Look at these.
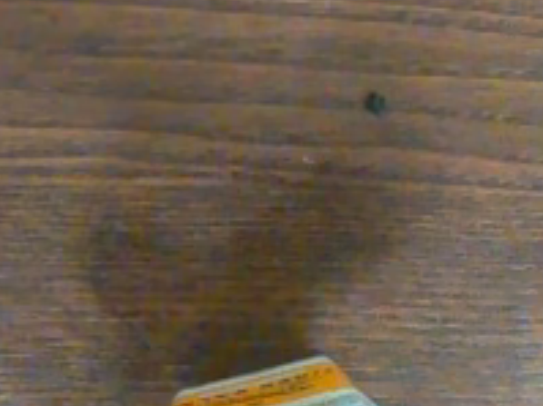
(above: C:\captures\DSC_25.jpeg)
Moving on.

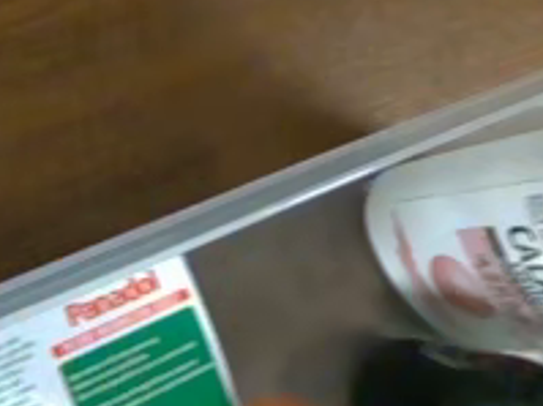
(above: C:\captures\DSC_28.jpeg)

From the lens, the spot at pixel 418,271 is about 10 inches away.
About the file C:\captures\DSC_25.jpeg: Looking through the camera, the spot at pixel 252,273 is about 5 inches away.
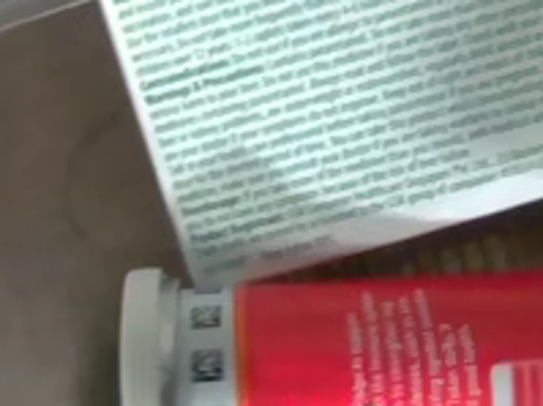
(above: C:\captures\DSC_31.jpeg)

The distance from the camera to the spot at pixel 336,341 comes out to 5 inches.
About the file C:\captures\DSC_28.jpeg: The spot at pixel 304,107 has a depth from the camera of 10 inches.
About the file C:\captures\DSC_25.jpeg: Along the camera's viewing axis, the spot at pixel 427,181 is 6 inches out.
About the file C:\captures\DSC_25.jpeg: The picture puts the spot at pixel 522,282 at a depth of 5 inches.
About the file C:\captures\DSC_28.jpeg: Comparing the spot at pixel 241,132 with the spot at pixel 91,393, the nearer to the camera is the spot at pixel 91,393.
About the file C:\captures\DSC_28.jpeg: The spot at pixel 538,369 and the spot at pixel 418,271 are 2 inches apart.
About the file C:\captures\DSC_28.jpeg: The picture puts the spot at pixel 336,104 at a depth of 11 inches.
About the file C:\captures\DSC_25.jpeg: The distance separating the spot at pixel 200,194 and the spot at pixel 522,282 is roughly 2 inches.
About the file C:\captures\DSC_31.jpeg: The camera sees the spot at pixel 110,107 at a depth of 6 inches.
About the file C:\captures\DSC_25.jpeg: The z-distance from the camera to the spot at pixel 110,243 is 5 inches.
